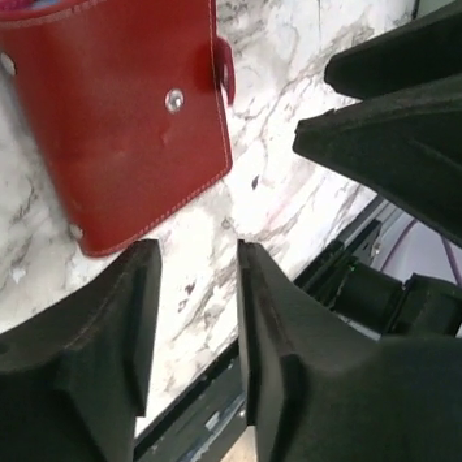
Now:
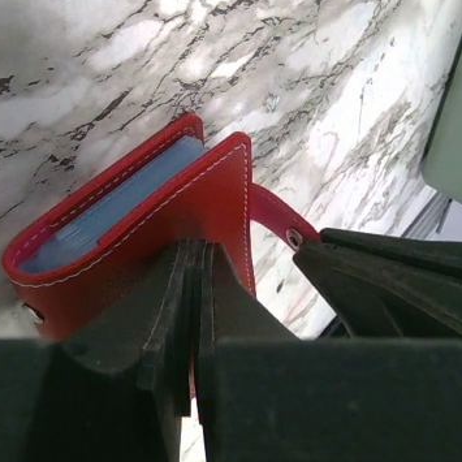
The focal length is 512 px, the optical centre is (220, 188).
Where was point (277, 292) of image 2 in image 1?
[253, 189]
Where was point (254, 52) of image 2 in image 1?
out of view
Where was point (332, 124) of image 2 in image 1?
[290, 16]
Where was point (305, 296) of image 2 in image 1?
[283, 208]
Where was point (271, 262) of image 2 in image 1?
[242, 147]
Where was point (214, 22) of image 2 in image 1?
out of view
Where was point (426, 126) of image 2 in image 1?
hidden
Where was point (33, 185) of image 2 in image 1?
out of view
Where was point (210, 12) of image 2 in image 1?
out of view
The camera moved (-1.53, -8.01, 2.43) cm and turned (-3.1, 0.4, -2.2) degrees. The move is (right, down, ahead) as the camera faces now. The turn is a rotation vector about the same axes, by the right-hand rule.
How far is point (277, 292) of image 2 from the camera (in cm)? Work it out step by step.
Match in image 1: (253, 189)
Lens distortion: small
With the camera's turn undone = (253, 189) rotated by (3.1, -0.4, 2.2) degrees = (250, 162)
Parallax in y = 162 - 292 = -130 px
Pixels from centre = 162 - 188 = -26 px
Depth = (focal length · move down - pixels from centre · move ahead) / parallax = (512 · (-8.01) - (-26) · 2.43) / (-130) = (-4101.12 - (-63.18)) / (-130) = -4037.94 / (-130) = 31.1 cm
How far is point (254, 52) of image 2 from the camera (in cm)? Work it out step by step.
Match in image 1: out of view, so can't triangulate
Estimated depth ≈ 17.7 cm
